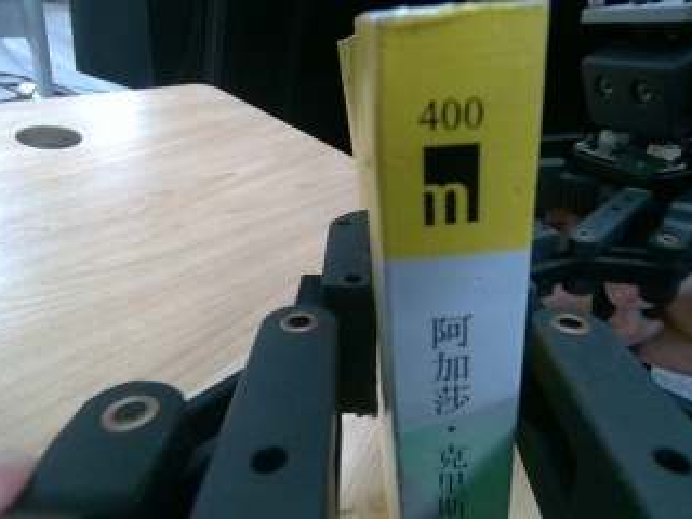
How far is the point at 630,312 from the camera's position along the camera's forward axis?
193mm

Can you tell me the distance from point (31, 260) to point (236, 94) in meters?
1.468

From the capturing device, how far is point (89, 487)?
4.9cm

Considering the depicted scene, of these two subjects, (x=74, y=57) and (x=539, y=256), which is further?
(x=74, y=57)

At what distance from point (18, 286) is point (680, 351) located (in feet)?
1.190

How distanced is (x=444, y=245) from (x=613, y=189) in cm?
15.0

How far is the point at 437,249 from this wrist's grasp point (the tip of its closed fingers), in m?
0.051

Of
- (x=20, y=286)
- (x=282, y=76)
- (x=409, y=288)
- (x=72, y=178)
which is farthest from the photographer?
(x=282, y=76)

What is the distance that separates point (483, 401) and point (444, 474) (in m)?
0.016

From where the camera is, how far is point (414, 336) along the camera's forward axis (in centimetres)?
6.5

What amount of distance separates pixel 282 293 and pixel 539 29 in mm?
297

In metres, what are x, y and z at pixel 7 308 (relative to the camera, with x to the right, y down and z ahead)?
(-0.189, 0.027, 0.276)

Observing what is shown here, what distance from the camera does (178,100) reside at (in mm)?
582

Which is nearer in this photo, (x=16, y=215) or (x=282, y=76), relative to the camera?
(x=16, y=215)

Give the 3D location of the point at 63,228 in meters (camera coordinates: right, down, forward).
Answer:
(-0.197, -0.022, 0.342)

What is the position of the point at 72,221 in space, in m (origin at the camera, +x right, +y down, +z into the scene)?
(-0.196, -0.027, 0.350)

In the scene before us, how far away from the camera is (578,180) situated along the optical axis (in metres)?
0.188

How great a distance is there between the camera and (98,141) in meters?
0.455

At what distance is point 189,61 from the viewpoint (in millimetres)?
1729

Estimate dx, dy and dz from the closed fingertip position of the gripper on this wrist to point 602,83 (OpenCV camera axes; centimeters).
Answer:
(8.5, -7.2, 6.9)

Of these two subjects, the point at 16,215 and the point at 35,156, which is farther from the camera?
the point at 35,156

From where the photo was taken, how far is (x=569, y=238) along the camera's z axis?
0.142 meters

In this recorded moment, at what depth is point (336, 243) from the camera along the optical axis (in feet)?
0.333

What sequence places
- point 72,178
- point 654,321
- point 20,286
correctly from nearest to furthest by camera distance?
point 654,321 < point 20,286 < point 72,178

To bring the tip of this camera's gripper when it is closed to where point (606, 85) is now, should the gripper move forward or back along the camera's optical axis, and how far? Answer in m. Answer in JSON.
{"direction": "forward", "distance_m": 0.068}

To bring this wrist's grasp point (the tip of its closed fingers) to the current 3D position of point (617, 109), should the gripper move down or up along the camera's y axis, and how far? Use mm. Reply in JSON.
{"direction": "up", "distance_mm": 61}

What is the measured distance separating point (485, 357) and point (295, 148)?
500mm
